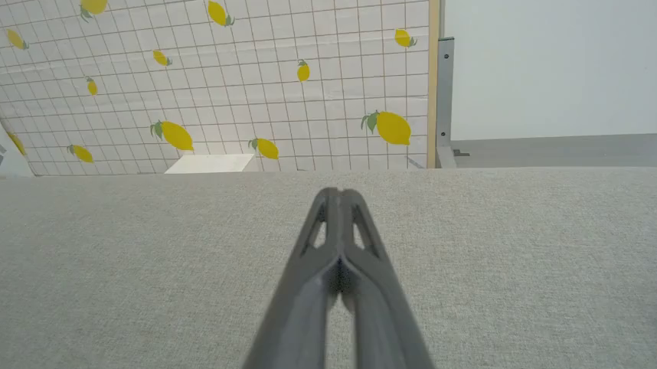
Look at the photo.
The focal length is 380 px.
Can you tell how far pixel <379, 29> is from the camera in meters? ~0.814 meters.
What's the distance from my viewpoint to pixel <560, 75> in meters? ~0.982 meters.
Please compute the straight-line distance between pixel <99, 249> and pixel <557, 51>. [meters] ~1.082 meters.
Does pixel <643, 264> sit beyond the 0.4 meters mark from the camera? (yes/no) No.
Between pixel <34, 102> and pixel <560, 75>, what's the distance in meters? ~1.477 meters.
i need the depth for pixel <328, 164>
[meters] ~1.005 meters.
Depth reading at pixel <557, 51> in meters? ~0.952 meters.
